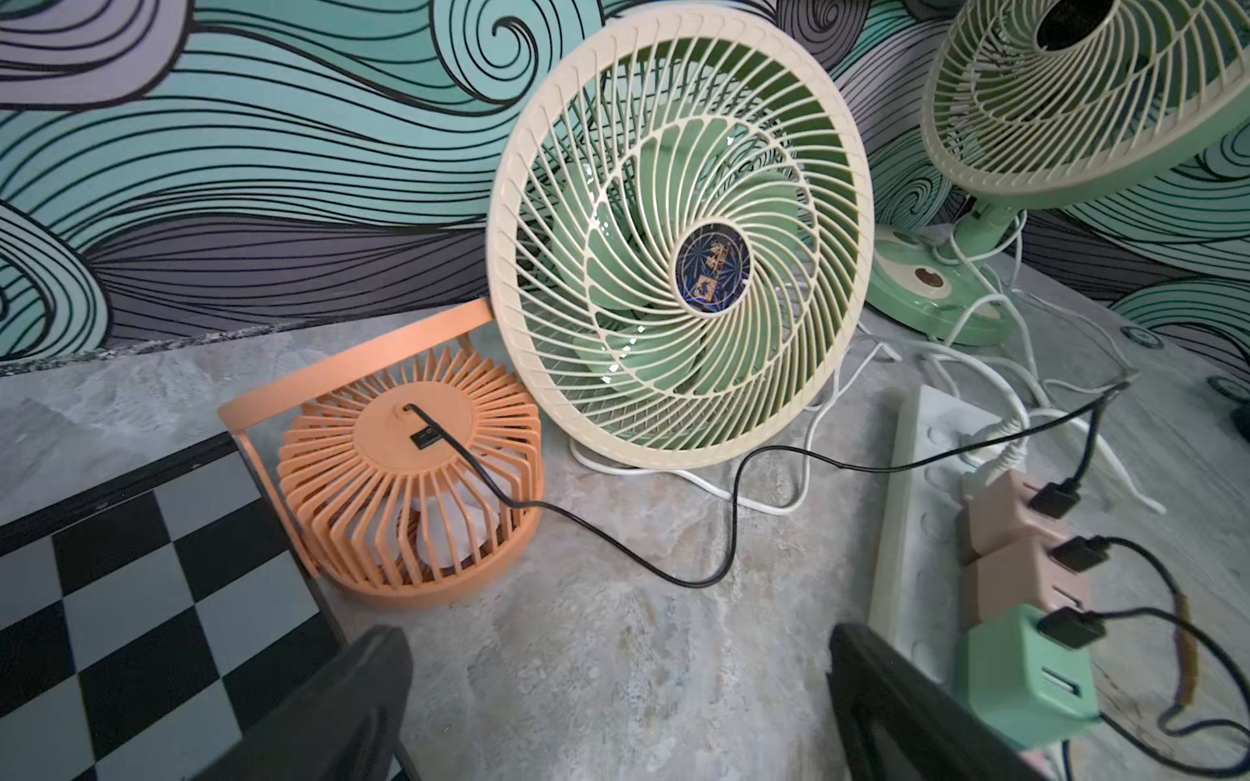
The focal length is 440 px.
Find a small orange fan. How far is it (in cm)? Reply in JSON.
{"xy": [401, 522], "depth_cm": 19.1}
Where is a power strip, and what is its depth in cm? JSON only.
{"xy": [913, 611], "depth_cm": 22.5}
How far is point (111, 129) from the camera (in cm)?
27.4
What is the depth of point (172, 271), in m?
0.328
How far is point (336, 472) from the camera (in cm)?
20.2
